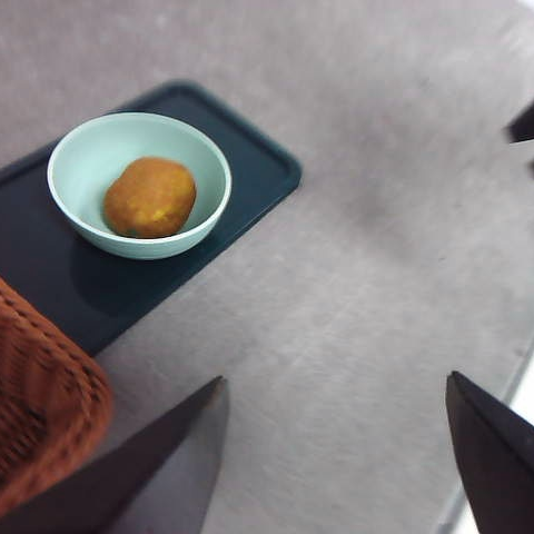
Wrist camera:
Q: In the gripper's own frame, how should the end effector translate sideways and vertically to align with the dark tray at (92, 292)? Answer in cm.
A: 17.8 centimeters left and 7.3 centimeters down
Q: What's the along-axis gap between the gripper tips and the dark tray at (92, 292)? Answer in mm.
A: 229 millimeters
